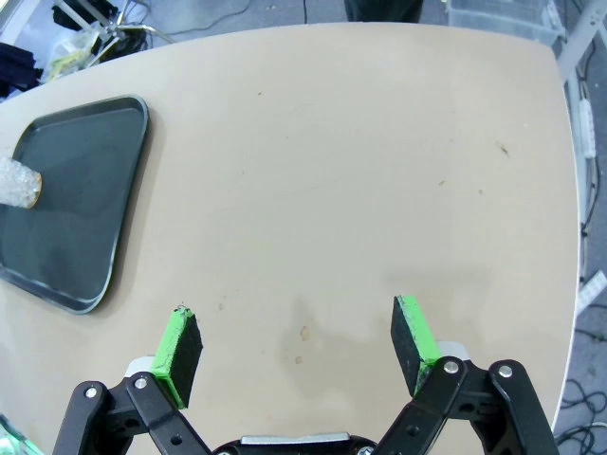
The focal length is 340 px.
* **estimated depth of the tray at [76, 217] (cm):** 35.4
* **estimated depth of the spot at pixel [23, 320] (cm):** 36.0
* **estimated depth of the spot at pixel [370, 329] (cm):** 25.3
